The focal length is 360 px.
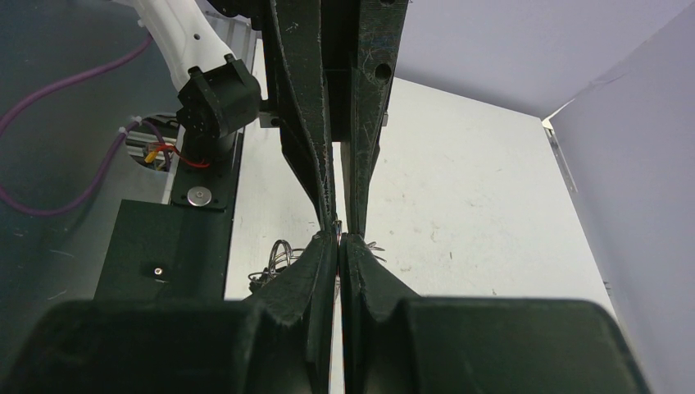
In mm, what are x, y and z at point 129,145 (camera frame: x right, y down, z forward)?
(-287, -67, 469)

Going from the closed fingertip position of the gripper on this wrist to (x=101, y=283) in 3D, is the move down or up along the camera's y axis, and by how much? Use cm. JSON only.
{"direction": "down", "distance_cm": 7.7}

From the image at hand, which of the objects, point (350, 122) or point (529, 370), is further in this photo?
point (350, 122)

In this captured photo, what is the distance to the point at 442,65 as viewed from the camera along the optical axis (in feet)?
2.48

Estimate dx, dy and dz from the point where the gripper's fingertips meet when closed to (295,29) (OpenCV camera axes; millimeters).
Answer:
(-18, -89, 2)

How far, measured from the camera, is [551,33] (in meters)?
0.69

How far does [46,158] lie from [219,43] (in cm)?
25.3

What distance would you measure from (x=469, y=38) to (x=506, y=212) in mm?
346

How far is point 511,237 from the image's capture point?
65.2cm

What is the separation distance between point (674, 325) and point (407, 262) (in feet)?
1.62

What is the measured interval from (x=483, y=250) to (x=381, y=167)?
0.749ft

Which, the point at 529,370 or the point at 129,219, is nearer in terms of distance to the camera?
the point at 529,370

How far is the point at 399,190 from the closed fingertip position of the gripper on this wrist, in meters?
0.47

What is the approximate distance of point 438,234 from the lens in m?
0.59

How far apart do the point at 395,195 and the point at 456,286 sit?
173 mm

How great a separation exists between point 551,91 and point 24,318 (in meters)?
1.00

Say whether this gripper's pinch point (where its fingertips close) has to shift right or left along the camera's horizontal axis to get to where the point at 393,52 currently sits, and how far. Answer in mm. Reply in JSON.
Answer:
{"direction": "right", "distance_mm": 25}

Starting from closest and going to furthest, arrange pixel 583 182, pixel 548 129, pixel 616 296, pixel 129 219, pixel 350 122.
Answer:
pixel 350 122 < pixel 129 219 < pixel 616 296 < pixel 583 182 < pixel 548 129

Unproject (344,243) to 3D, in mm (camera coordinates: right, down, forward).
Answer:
(0, 18, 134)

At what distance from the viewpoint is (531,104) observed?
2.851 ft

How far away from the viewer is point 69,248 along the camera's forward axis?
390mm

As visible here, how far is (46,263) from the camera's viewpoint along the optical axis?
37.5 centimetres

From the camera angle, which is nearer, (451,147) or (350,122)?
(350,122)

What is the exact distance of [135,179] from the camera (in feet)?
1.49

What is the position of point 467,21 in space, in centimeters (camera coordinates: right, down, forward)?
(23.0, -32.8, 66.4)

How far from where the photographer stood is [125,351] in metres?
0.03

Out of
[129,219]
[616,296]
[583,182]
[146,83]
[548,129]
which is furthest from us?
[548,129]
